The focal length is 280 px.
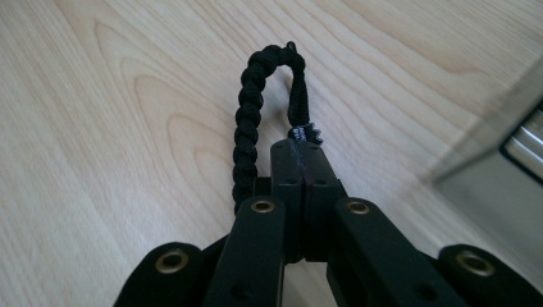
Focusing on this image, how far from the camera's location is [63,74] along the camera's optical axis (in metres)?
0.138

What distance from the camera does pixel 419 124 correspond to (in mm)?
124

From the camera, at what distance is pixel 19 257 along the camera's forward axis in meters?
0.106

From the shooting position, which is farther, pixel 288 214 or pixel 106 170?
pixel 106 170

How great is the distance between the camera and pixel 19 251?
4.21 inches

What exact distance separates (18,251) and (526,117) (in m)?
0.175

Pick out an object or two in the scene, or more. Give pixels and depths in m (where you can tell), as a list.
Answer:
- box wall (500, 154): 0.070 m
- black braided cord (246, 113)

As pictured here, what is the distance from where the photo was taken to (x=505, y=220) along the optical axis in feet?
0.319

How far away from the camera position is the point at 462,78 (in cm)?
13.3

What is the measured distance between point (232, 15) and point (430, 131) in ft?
0.381

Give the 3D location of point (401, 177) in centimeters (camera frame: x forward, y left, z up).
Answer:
(11.5, -5.4, -1.0)

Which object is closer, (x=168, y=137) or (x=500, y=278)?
(x=500, y=278)

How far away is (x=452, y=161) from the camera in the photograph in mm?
118

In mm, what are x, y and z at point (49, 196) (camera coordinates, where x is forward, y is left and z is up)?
(115, 92, -18)

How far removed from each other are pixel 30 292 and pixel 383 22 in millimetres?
197

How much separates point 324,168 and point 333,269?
0.028 m

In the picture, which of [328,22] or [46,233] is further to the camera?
[328,22]

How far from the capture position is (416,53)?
0.140m
